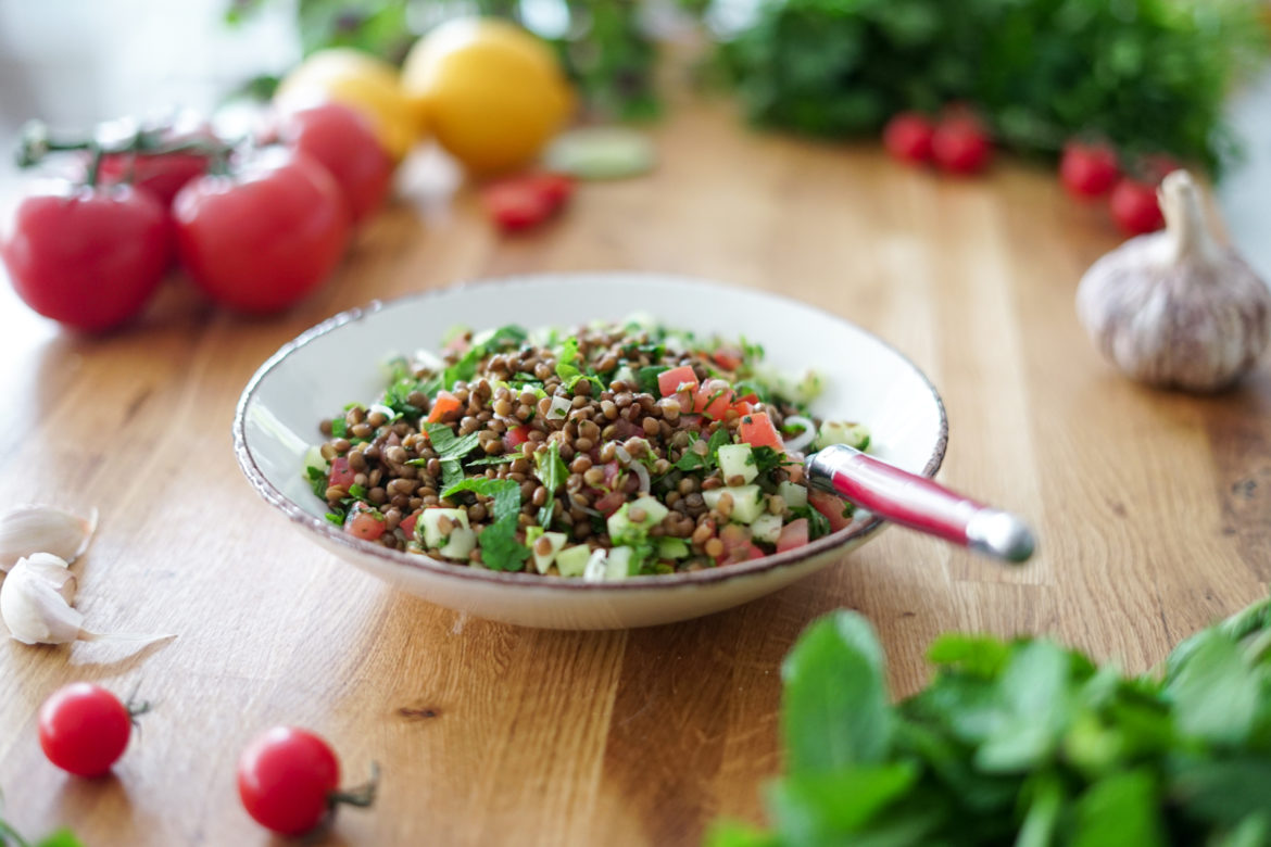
The lemon seen at [487, 91] has a width of 7.3 cm.
The camera sees the lemon seen at [487, 91] at a depth of 78.0 cm.
